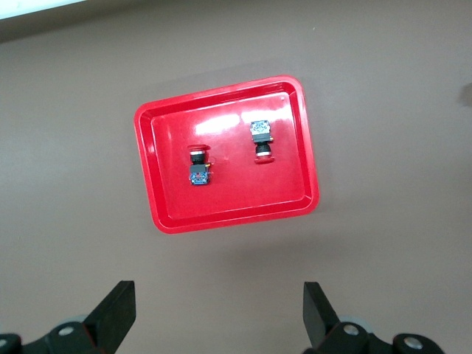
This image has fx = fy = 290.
To bring the tool in line with the red tray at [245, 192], nudge it right.
